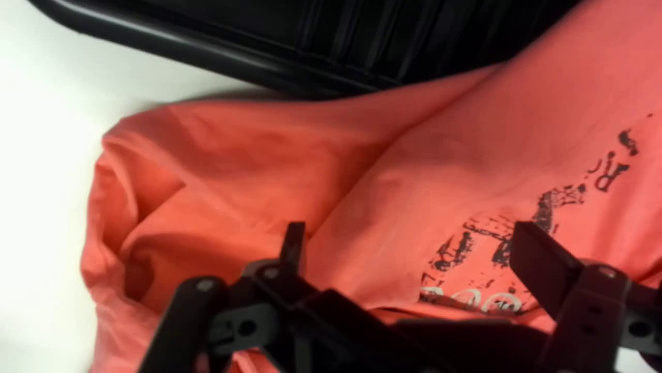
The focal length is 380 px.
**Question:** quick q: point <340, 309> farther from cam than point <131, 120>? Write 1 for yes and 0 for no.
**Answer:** 0

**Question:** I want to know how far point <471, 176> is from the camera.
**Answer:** Seen from the camera, point <471, 176> lies at a depth of 171 mm.

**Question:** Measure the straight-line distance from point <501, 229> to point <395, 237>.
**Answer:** A straight line from point <501, 229> to point <395, 237> would be 91 mm long.

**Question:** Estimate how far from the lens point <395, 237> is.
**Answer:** Measured from the camera, point <395, 237> is 177 mm away.

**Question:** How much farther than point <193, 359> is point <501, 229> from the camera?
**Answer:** The distance from the camera to point <501, 229> exceeds that to point <193, 359> by 149 mm.

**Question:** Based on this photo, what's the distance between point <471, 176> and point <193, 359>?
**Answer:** The 3D distance between point <471, 176> and point <193, 359> comes to 136 mm.

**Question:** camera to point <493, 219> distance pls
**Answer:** Along the camera's viewing axis, point <493, 219> is 227 mm out.

